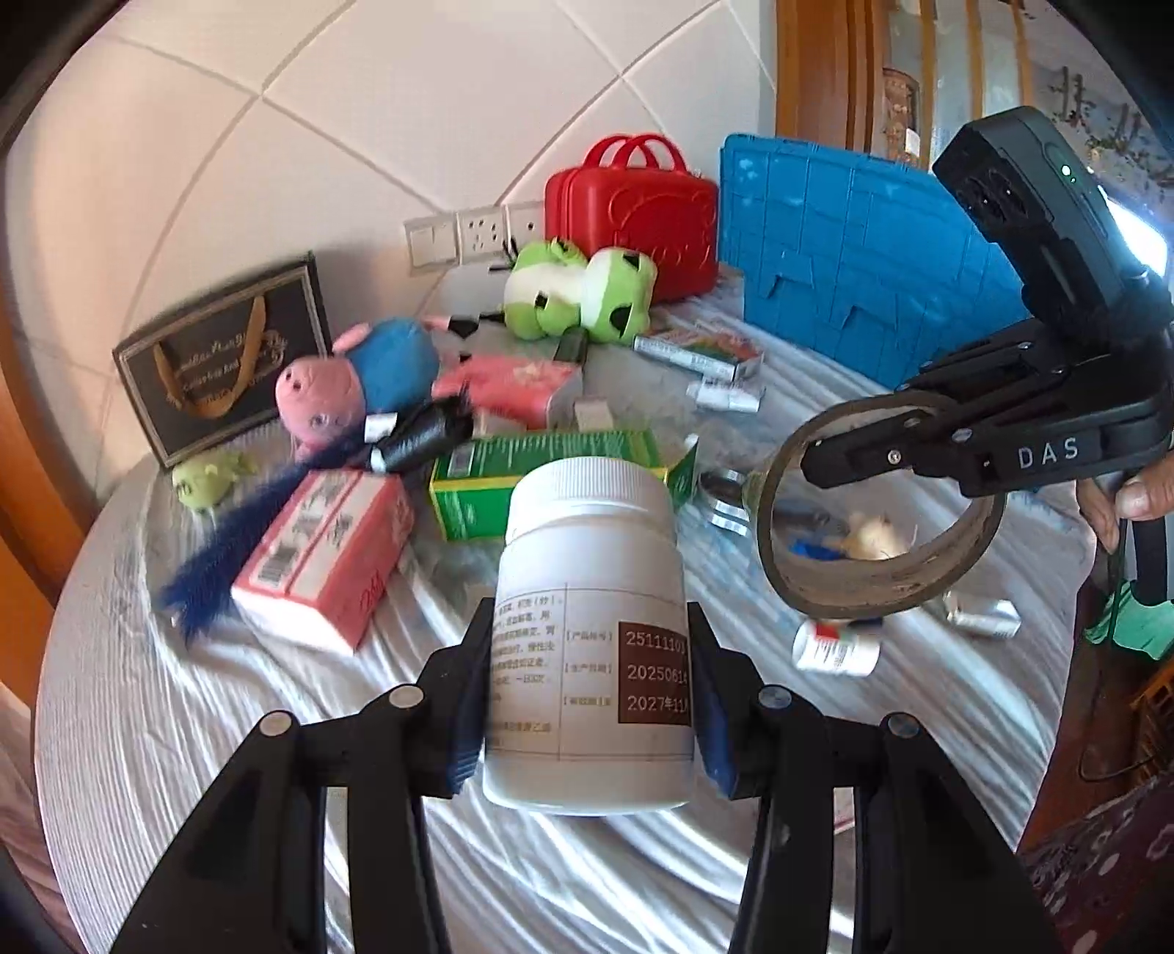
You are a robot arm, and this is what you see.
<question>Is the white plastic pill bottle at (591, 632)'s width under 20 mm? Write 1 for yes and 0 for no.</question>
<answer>0</answer>
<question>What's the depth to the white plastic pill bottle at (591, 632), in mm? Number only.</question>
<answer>85</answer>
